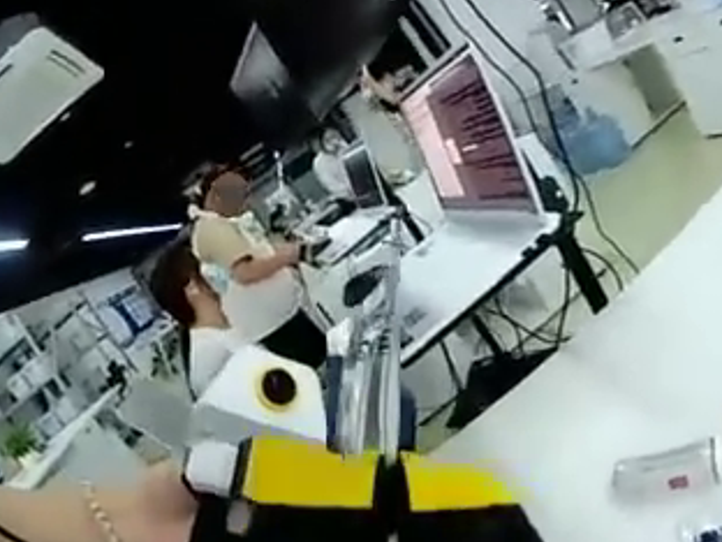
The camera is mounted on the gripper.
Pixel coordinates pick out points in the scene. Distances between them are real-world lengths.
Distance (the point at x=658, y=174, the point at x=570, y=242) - 2.41 meters
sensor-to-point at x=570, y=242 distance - 0.74 meters
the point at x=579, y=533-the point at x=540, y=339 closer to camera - The point at x=579, y=533
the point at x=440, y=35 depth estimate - 0.65 meters
